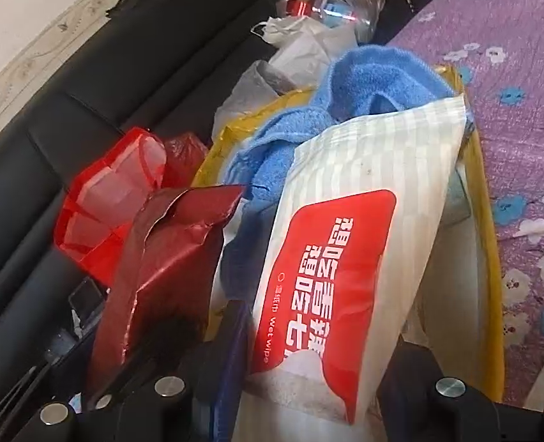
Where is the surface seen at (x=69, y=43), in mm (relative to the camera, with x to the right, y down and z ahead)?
(-645, -545, 1020)

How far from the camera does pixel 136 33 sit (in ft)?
3.186

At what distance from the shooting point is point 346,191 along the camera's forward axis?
0.371ft

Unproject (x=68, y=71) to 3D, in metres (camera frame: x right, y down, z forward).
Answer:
(-0.574, -0.406, 0.932)

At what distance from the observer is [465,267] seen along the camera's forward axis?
14.5 cm

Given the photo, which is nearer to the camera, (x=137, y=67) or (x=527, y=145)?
(x=527, y=145)

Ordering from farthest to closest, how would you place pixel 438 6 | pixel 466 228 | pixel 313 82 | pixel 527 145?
1. pixel 313 82
2. pixel 438 6
3. pixel 527 145
4. pixel 466 228

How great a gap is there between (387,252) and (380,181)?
23 millimetres

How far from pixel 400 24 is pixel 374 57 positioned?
34.09 inches

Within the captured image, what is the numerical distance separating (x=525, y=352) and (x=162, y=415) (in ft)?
0.521

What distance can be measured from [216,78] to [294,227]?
985mm

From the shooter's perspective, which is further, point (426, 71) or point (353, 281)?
point (426, 71)

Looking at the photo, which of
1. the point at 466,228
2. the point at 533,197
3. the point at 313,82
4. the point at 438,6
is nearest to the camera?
the point at 466,228

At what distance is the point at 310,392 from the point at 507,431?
0.158 ft

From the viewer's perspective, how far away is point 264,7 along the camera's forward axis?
1.085 m

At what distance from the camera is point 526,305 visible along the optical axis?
0.521 feet

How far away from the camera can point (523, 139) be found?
8.14 inches

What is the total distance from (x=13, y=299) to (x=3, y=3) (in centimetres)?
86.5

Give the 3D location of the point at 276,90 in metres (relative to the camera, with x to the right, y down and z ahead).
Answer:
(0.008, -0.293, 0.849)

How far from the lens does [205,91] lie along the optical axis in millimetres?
1000

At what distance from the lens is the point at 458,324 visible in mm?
135

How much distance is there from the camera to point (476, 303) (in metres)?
0.133

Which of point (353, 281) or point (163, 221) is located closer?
point (353, 281)
